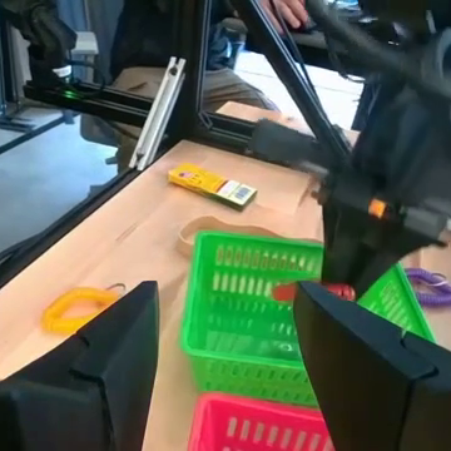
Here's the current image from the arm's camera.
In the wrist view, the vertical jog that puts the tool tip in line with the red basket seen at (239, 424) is 11.0 cm down.
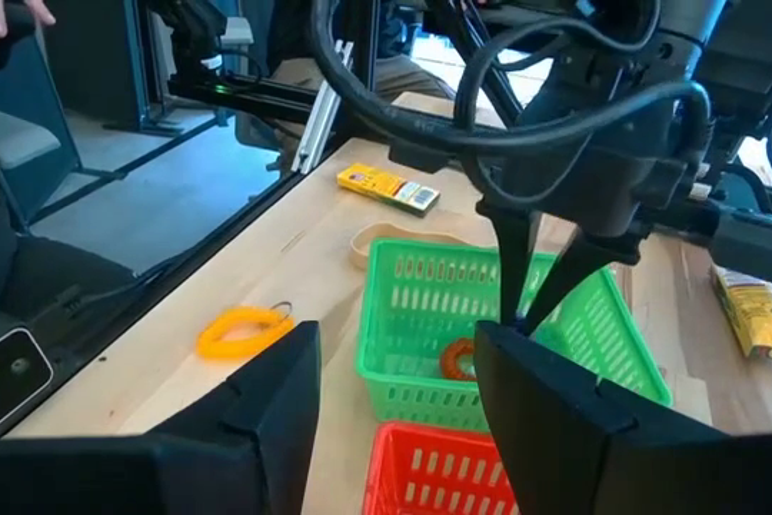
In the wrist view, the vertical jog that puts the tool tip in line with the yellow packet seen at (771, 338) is 10.2 cm down.
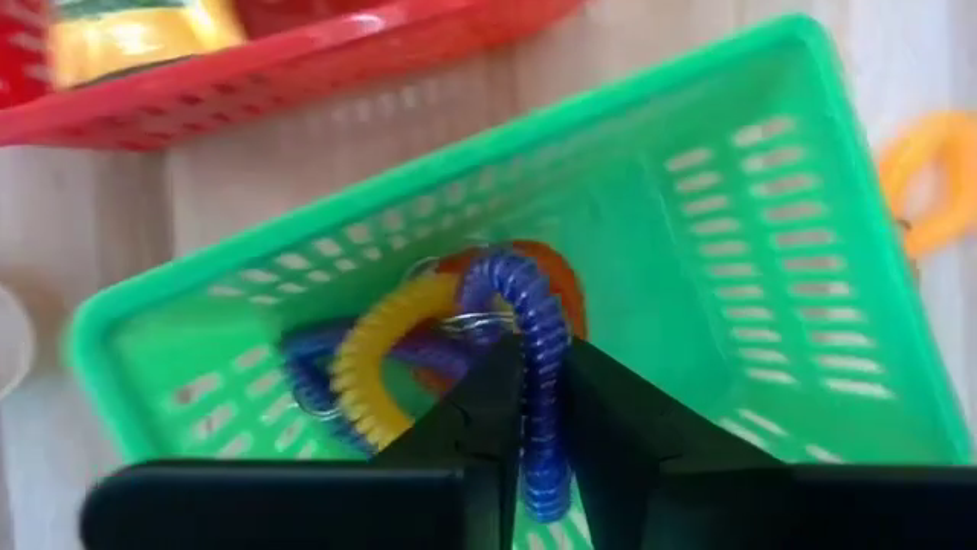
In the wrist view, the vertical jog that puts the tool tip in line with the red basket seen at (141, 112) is 5.4 cm up.
